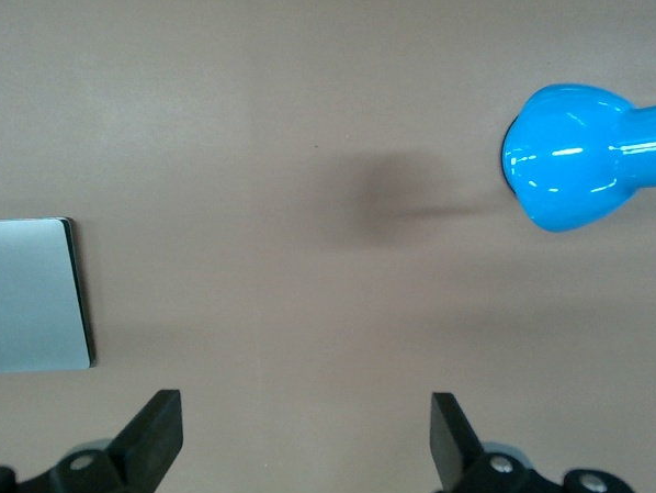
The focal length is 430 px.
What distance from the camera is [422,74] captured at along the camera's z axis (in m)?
0.530

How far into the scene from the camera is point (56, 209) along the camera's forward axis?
1.850 ft

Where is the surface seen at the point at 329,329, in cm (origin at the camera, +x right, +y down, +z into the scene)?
(0.3, 11.6, 59.1)

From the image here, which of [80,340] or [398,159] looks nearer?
[398,159]

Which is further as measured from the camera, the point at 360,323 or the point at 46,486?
the point at 360,323

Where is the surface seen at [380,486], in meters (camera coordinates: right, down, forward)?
(0.079, 0.362, 0.633)

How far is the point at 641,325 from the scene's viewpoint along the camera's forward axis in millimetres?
584

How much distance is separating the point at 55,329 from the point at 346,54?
0.533 meters

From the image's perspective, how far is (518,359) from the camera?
0.595 metres

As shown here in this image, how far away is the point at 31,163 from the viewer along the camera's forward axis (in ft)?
1.818

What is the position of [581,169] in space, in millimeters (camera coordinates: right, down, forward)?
(186, -56, 305)

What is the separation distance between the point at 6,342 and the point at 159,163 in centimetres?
32.9

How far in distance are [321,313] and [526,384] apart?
313mm

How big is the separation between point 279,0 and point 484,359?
546 millimetres

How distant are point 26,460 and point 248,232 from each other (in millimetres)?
478

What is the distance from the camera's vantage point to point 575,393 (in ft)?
1.980

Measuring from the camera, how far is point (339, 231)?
566mm

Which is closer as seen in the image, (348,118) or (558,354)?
(348,118)

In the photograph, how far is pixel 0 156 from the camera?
0.553 metres

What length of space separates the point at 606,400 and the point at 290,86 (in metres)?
0.627

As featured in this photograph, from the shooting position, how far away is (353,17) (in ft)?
1.704
